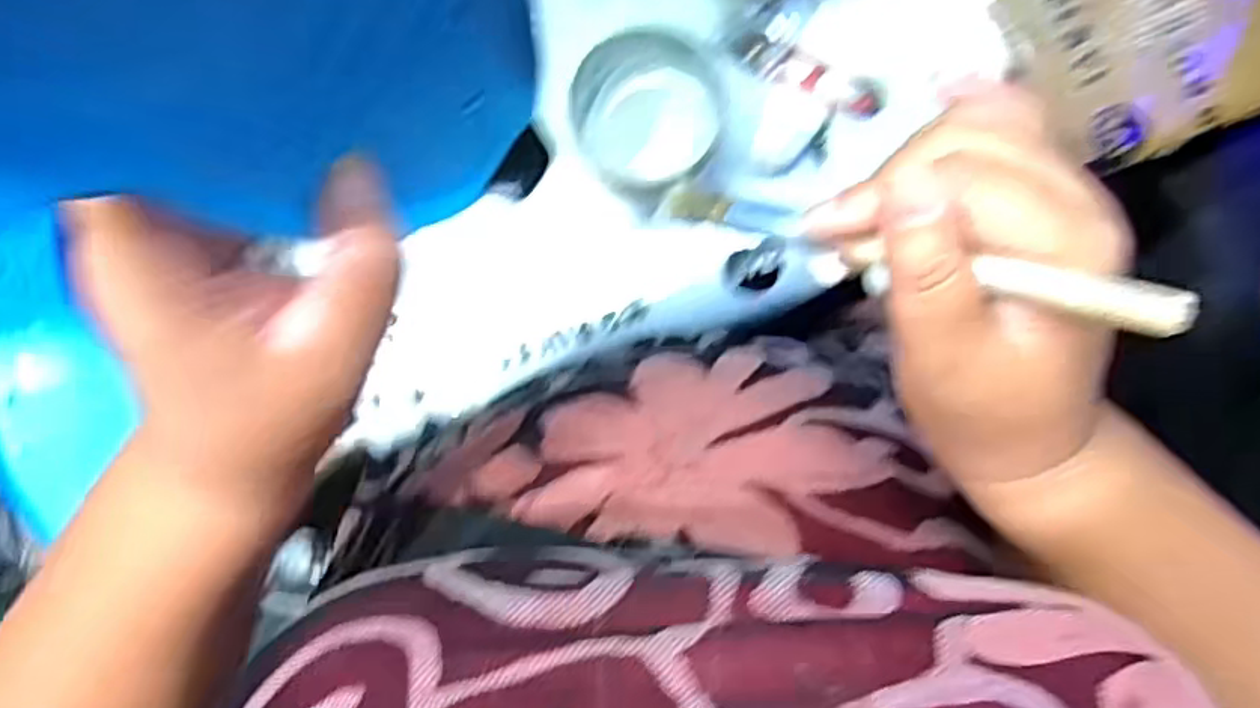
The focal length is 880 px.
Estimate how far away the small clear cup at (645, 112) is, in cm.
47.3
